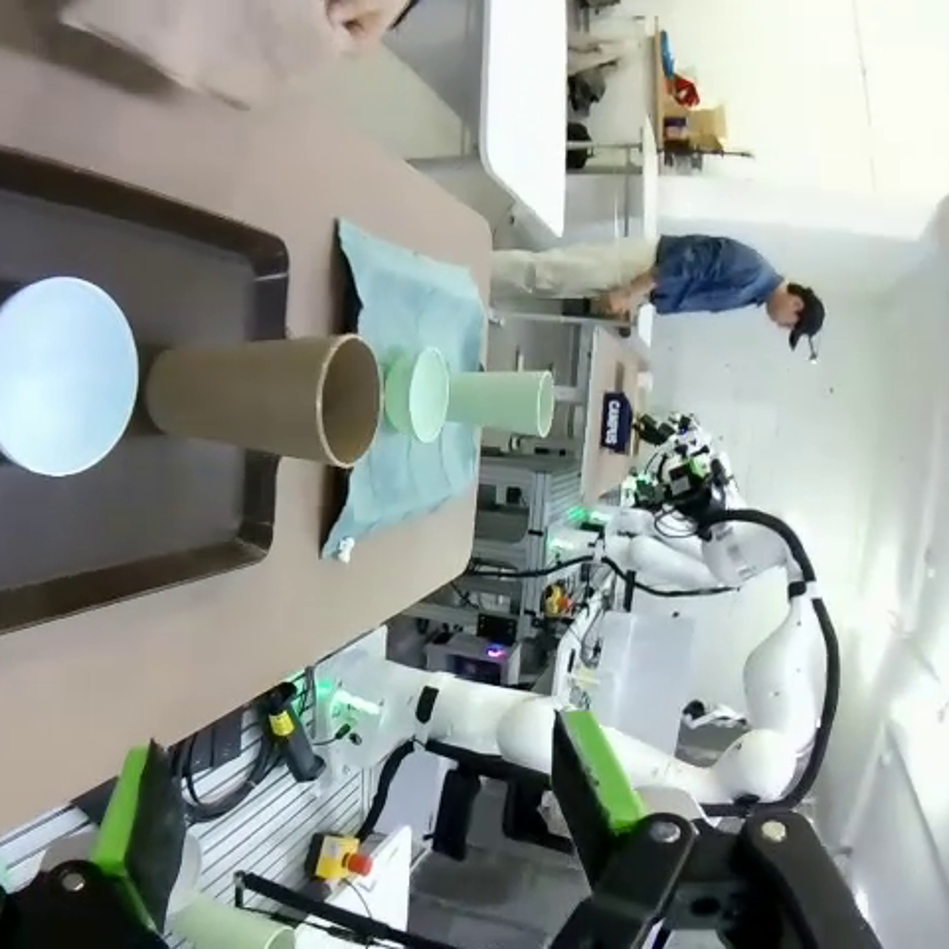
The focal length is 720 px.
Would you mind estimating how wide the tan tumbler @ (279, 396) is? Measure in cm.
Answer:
About 7 cm
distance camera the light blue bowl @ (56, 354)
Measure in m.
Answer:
About 0.39 m
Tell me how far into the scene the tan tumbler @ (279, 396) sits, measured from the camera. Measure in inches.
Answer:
About 17 in
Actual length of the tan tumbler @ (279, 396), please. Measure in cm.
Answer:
About 17 cm
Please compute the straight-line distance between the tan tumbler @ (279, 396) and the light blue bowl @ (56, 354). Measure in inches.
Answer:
About 6 in
